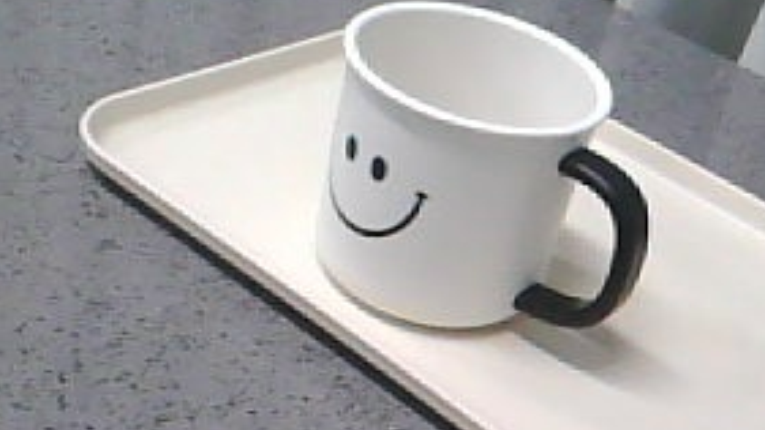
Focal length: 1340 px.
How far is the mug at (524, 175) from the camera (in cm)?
45.2
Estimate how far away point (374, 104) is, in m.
0.431
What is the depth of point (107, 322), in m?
0.444
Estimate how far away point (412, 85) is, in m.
0.494
